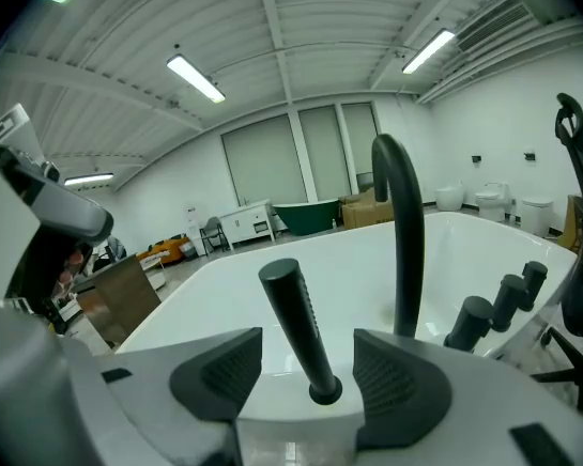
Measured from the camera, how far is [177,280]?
2.42 m

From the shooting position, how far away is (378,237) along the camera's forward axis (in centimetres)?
76.0

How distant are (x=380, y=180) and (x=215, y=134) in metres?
4.18

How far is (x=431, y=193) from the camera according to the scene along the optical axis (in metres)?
3.05

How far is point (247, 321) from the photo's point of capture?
80.9 cm

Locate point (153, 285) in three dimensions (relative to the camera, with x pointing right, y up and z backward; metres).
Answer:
(-2.267, -0.802, -2.120)

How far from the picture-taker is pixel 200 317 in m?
0.61

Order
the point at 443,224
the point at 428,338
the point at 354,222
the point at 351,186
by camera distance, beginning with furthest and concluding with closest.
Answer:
the point at 351,186
the point at 354,222
the point at 443,224
the point at 428,338

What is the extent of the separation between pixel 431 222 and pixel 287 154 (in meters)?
3.26

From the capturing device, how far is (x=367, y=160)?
3.28m

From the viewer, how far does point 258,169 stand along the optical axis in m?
3.50

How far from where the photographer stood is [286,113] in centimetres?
316.5

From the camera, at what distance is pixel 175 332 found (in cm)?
47.1

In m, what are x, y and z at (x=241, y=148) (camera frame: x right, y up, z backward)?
(-1.136, 1.920, -3.408)

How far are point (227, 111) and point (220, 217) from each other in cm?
228.4

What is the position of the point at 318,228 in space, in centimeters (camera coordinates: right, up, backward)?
(49.9, 9.3, -299.6)

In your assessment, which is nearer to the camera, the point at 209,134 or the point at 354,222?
the point at 354,222

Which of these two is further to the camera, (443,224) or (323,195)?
(323,195)

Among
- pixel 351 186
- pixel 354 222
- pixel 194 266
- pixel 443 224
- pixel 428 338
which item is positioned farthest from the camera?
pixel 351 186

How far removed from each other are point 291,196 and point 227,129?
6.913 ft

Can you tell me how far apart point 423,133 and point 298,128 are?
9.373 feet

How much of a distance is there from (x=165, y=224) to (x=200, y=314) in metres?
4.42

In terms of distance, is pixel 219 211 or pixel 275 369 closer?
pixel 275 369
